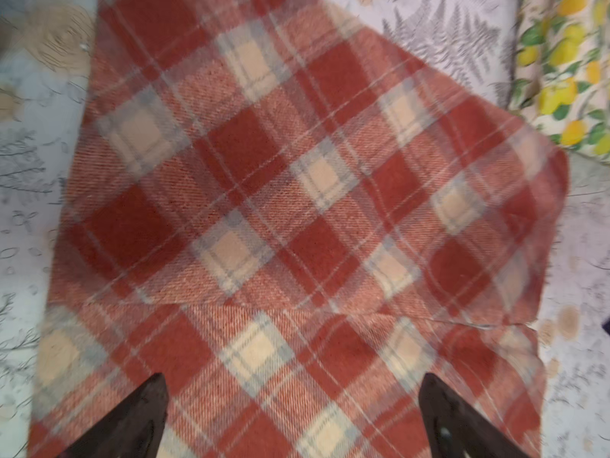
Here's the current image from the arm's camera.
In this image, which is closer: the spot at [562, 265] or the spot at [69, 32]? Reply in plain English.
Looks like the spot at [69, 32].
Which one's nearer, the spot at [416, 377] or the spot at [11, 287]? Reply in plain English.
Should be the spot at [11, 287].
Say the depth of the spot at [356, 302]. Reply in plain English.
Its depth is about 19.8 cm.
Camera-to-spot at [63, 58] range? Reply in plain English.
16.2 cm from the camera.
